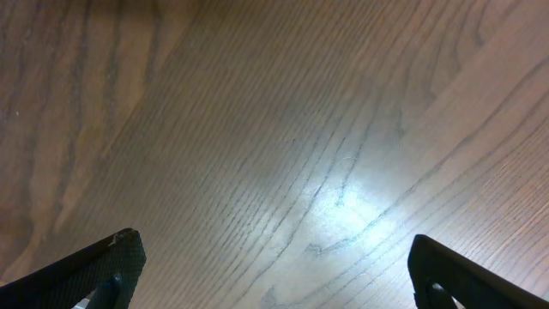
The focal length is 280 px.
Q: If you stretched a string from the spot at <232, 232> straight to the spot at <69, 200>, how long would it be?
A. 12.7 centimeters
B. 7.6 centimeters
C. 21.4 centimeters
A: A
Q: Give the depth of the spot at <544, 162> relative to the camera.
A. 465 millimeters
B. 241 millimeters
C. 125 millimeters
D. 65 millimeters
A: B
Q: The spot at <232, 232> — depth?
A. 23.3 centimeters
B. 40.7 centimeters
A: A
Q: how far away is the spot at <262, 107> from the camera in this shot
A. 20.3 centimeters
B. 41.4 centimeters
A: A
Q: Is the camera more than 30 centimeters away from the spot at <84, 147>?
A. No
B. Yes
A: A
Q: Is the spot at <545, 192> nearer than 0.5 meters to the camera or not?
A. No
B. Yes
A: B
